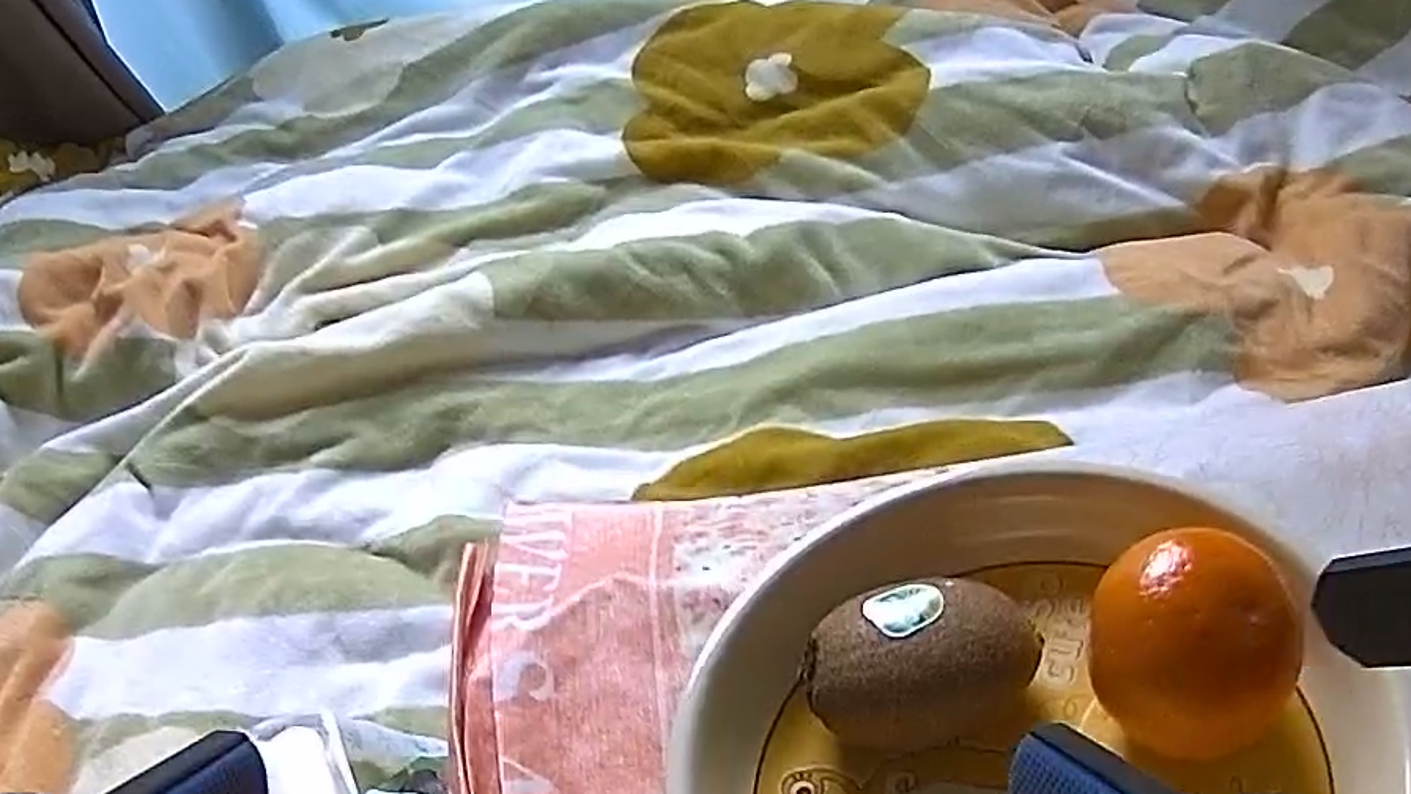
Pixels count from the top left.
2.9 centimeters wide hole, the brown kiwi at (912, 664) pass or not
no

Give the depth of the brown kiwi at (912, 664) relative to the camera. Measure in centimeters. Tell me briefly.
Along the camera's viewing axis, the brown kiwi at (912, 664) is 29.4 centimeters out.

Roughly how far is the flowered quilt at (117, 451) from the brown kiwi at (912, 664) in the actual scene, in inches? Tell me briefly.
Straight-line distance, the flowered quilt at (117, 451) to the brown kiwi at (912, 664): 29.1 inches.

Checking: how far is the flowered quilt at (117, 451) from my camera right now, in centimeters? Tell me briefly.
Seen from the camera, the flowered quilt at (117, 451) lies at a depth of 85.6 centimeters.

